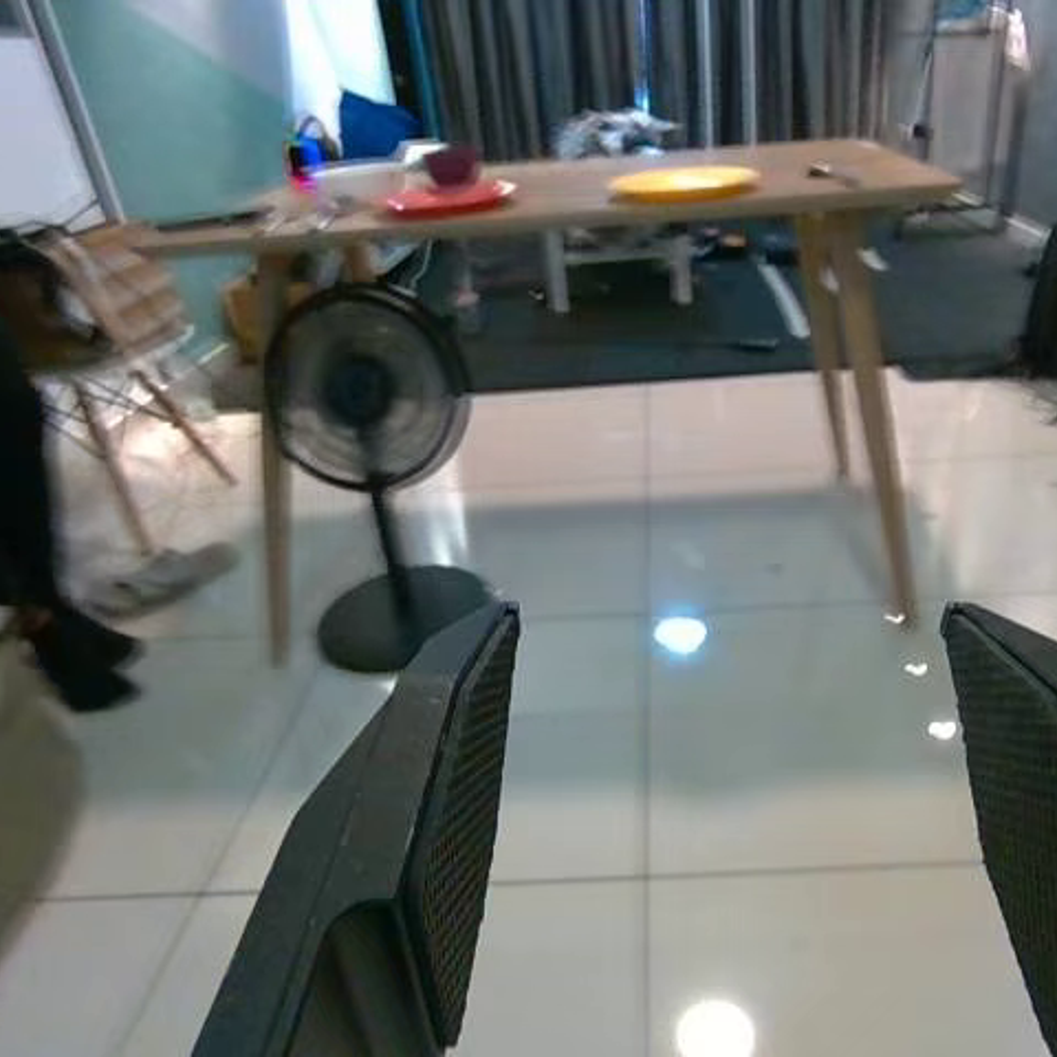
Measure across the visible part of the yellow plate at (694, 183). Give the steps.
Real size ≈ 18.6 cm
Opposite edges: (608, 188), (758, 180)
Size in the image = √((758 − 608)² + (188 − 180)²) = 150 px
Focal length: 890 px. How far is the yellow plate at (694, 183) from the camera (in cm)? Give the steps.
Depth = focal length × real size / size in the image = 890 × 18.6 / 150 = 110.4 cm
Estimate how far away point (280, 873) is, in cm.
6.9
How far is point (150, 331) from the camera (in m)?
1.665
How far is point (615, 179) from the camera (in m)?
1.239
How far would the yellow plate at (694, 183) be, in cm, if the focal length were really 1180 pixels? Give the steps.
Depth = focal length × real size / size in the image = 1180 × 18.6 / 150 = 146.3 cm
